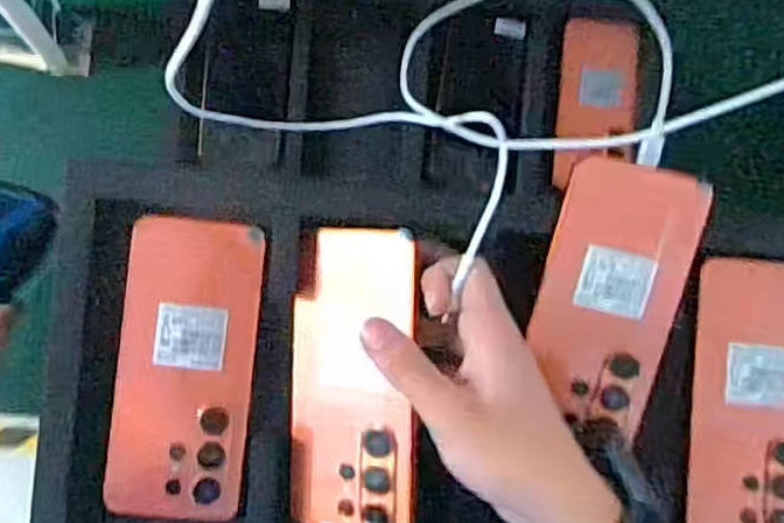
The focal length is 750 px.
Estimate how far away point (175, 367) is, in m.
0.43
